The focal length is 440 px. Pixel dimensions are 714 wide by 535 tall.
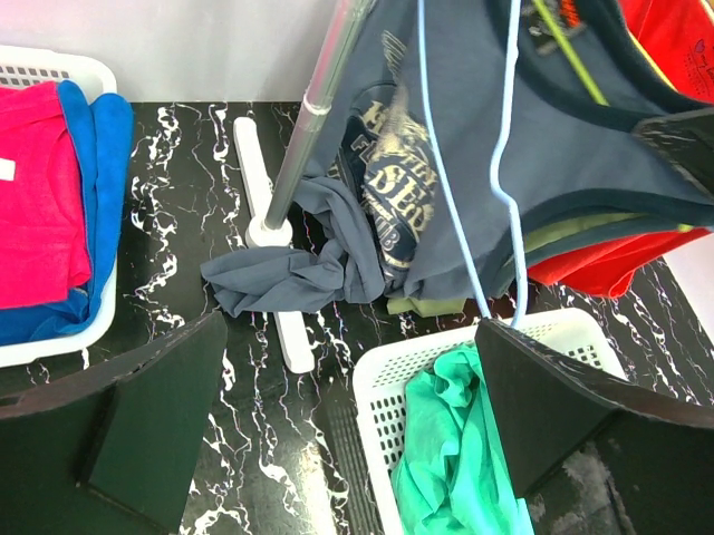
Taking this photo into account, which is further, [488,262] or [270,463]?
[270,463]

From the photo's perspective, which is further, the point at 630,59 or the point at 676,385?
the point at 676,385

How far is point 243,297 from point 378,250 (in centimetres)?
17.1

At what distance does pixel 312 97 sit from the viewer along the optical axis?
0.357m

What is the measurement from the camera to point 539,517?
101mm

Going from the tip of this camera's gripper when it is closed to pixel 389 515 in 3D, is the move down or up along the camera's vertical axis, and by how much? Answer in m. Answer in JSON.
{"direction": "down", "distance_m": 0.206}

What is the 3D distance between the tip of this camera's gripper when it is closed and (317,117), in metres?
0.272

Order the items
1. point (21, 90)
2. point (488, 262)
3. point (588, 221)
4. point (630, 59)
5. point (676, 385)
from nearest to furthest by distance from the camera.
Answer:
point (630, 59), point (588, 221), point (488, 262), point (21, 90), point (676, 385)

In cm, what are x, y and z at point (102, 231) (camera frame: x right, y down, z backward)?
(-24.9, -3.9, -41.8)

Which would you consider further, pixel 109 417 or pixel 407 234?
pixel 407 234

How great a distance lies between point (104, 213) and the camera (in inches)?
16.70

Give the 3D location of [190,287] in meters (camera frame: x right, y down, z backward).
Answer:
(-0.207, 0.019, -0.534)

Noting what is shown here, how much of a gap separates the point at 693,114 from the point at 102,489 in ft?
1.202

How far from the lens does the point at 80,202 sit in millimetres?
427

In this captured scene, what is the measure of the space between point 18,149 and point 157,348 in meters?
0.459

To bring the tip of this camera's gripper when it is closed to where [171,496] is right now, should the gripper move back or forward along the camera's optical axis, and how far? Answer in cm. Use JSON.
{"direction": "back", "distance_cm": 4.4}

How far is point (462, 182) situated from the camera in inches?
16.08

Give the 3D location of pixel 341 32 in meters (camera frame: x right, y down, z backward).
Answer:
(-0.012, -0.168, -0.303)

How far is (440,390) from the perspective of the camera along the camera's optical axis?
508 millimetres

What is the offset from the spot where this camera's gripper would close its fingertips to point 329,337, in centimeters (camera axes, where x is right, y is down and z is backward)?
(-3.5, 6.5, -41.2)

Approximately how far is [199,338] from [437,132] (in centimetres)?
35.5

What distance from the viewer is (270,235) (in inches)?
21.88

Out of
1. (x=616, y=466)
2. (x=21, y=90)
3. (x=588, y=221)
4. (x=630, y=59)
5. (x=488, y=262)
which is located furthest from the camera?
(x=21, y=90)

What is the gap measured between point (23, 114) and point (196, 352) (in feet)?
1.591

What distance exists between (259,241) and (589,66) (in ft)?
1.303

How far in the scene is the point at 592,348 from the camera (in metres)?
0.563

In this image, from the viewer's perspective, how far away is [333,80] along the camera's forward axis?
34.3 centimetres
